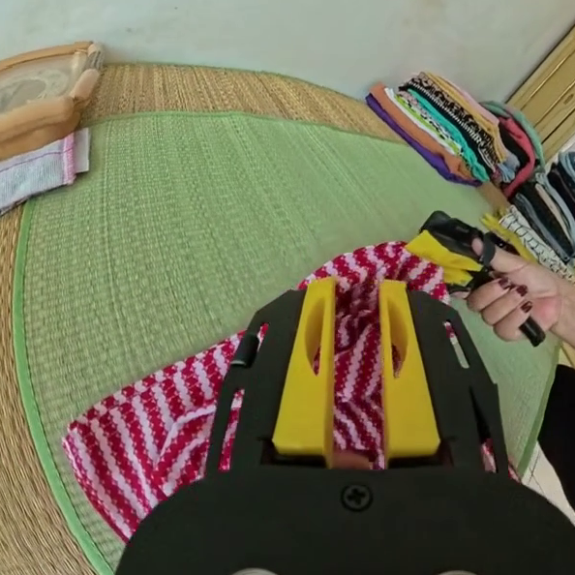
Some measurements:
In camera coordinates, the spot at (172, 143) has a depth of 0.402 m.
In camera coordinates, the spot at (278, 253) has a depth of 0.351 m.
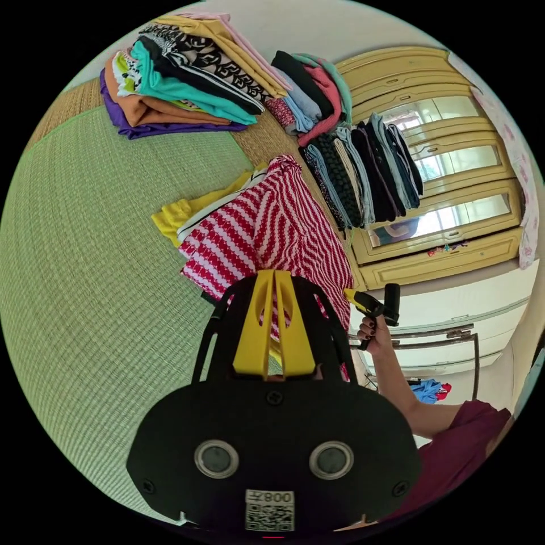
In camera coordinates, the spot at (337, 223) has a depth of 0.702 m.
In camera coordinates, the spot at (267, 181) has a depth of 0.243 m.
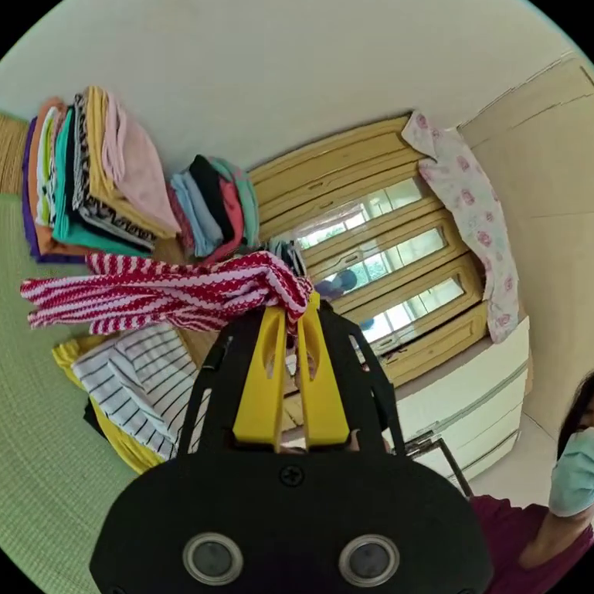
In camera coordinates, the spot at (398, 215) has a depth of 1.413 m.
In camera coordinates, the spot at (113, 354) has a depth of 0.307 m.
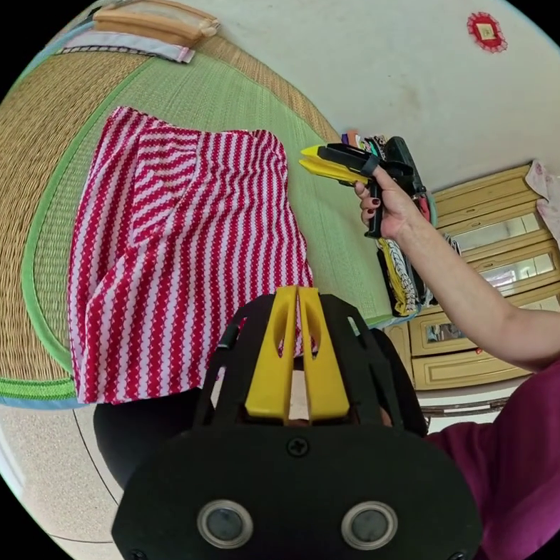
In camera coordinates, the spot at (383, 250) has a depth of 0.885 m.
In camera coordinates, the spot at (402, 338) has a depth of 1.784 m.
